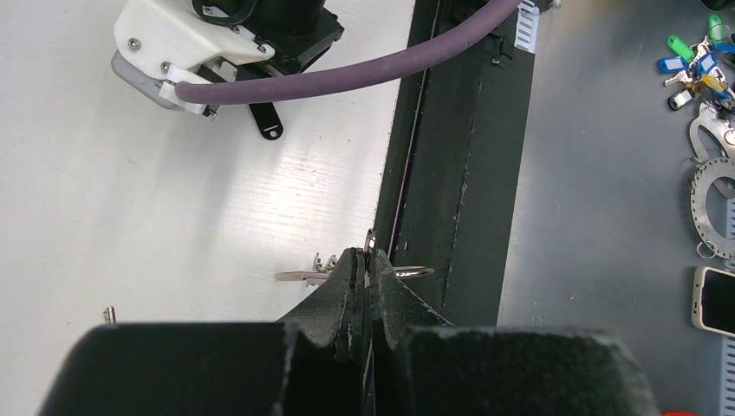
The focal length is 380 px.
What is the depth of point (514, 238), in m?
0.418
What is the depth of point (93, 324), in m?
0.308
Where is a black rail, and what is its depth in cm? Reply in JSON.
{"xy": [451, 173], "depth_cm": 40.9}
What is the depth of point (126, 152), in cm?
33.0
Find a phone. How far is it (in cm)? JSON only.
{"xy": [715, 300], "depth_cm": 46.7}
